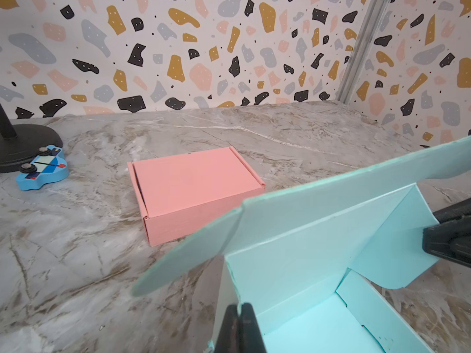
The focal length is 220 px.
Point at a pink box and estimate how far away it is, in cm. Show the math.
Location: (191, 187)
Edges: (138, 205), (255, 173)
Size in pixels = sqrt((255 - 138)^2 + (205 - 173)^2) = 121 px
True size ≈ 15.2 cm
Depth = focal length * true size / size in pixels = 220 * 15.2 / 121 = 27.6 cm
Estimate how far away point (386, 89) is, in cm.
66.1
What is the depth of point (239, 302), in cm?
9.4
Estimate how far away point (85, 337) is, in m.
0.184
